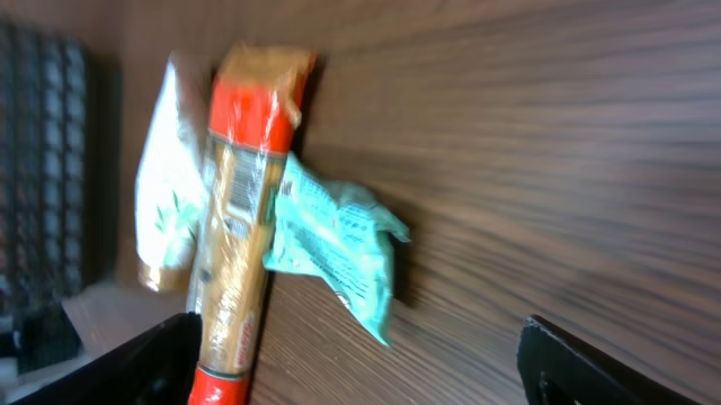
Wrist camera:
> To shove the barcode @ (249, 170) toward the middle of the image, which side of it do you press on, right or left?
Left.
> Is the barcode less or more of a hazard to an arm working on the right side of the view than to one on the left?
Less.
